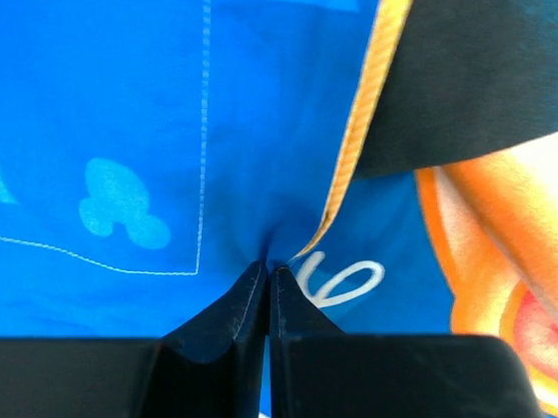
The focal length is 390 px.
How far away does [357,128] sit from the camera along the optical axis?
0.412 feet

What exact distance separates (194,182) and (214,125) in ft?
0.077

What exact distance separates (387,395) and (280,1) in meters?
0.114

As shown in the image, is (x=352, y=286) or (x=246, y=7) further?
(x=352, y=286)

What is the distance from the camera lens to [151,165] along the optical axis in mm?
146

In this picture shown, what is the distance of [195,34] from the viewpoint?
0.124 m

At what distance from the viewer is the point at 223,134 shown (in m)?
0.137

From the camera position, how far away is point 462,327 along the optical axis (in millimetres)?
152

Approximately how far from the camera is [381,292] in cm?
15.6

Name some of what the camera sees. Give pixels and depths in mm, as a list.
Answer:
- placemat (149,110): 137 mm

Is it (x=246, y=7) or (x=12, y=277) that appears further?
(x=12, y=277)

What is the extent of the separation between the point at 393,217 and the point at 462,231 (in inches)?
0.95

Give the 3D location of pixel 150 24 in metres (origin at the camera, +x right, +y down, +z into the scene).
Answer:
(-0.040, -0.057, 0.124)

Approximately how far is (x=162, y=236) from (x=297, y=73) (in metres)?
0.082

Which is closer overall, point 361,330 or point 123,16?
point 123,16

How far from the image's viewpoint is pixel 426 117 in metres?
0.117

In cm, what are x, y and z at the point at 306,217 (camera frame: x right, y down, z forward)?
(1.0, 0.3, 14.5)

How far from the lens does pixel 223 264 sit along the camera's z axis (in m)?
0.160
